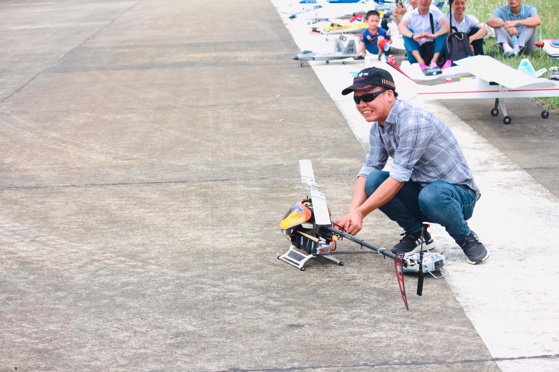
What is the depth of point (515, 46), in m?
10.37
